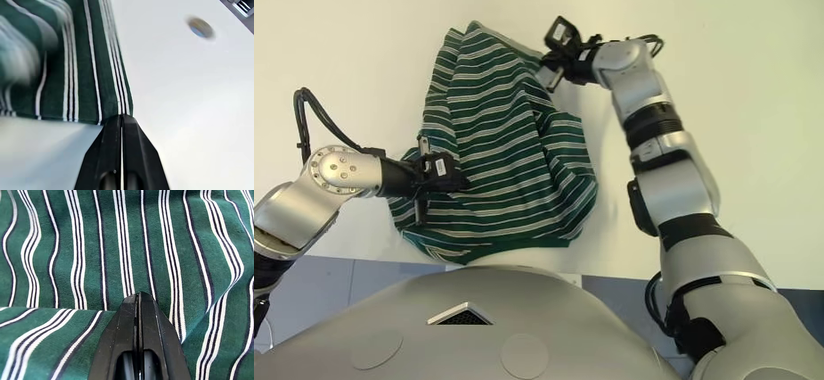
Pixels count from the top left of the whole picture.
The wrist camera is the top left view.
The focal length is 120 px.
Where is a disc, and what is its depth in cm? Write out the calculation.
Position in the image: (201, 27)
Edges: (188, 18), (212, 37)
Size in the image = √((212 - 188)² + (37 - 18)²) = 31 px
Actual size ≈ 5.7 cm
Distance from the camera = focal length × actual size / size in the image = 120 × 5.7 / 31 = 22.1 cm
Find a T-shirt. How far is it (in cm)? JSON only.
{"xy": [79, 71], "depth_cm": 11.2}
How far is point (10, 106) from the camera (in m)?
0.098
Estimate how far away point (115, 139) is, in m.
0.068
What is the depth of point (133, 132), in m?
0.070
